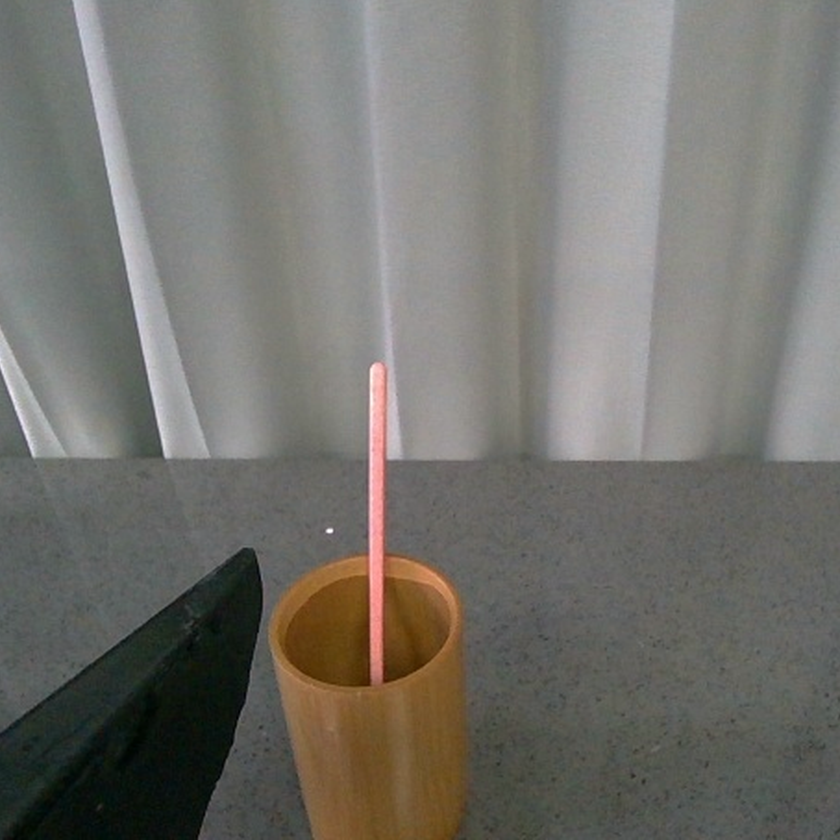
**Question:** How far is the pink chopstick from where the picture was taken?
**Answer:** The depth is 0.337 meters.

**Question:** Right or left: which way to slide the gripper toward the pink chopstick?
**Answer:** Pretty sure it's left.

